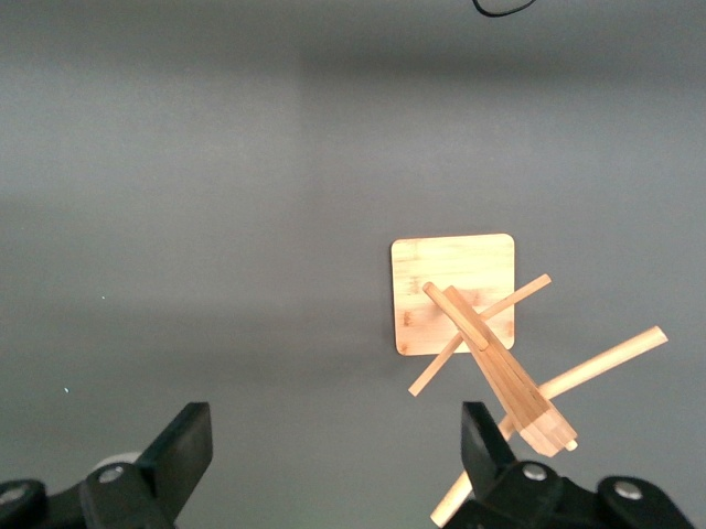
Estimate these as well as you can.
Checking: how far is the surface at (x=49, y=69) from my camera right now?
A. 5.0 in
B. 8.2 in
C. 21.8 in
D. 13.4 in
C.
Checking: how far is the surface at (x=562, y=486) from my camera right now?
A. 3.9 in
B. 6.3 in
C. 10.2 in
A.
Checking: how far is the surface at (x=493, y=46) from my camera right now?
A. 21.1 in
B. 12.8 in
A.
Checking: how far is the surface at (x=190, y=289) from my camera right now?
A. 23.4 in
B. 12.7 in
A.
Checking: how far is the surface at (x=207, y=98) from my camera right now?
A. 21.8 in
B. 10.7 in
A.
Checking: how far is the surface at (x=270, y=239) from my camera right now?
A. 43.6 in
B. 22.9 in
B.
